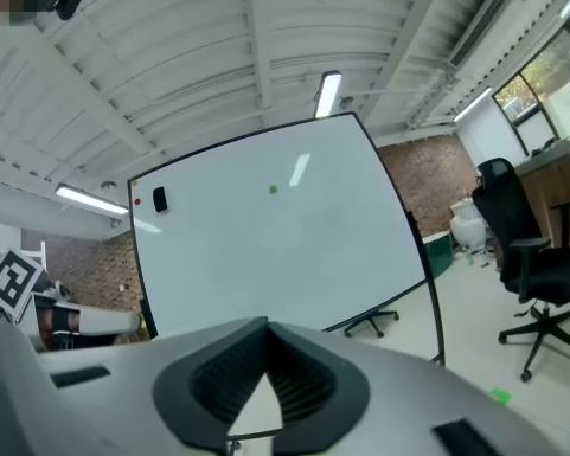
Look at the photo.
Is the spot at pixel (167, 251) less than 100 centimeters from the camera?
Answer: Yes.
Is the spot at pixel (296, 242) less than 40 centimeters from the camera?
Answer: No.
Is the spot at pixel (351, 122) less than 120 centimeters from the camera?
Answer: Yes.
